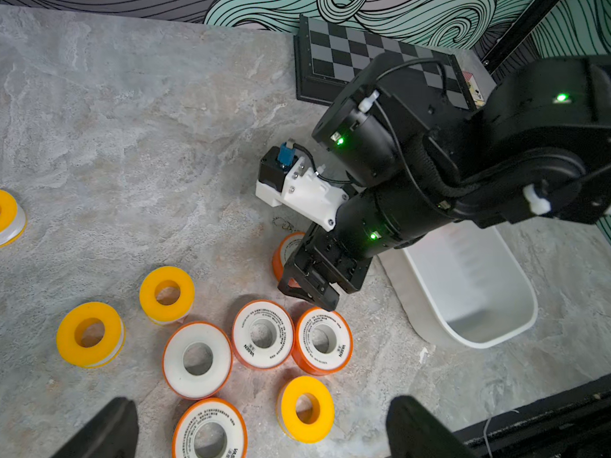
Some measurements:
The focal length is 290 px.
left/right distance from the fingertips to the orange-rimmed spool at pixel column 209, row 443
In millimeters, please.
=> 55 to the left
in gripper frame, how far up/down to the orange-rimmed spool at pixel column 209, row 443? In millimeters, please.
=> 224 down
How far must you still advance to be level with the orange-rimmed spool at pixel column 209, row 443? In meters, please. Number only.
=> 0.119
